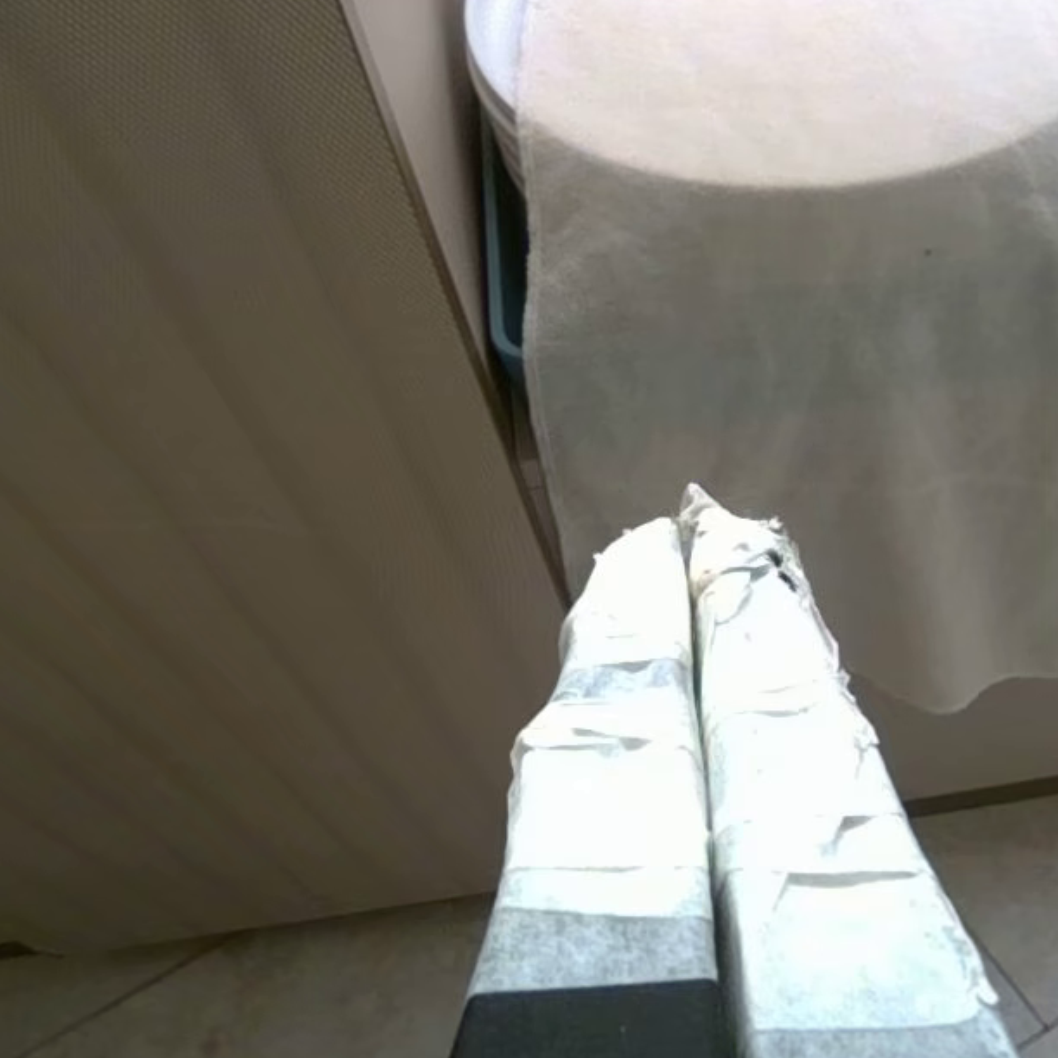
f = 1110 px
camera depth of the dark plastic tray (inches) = 15
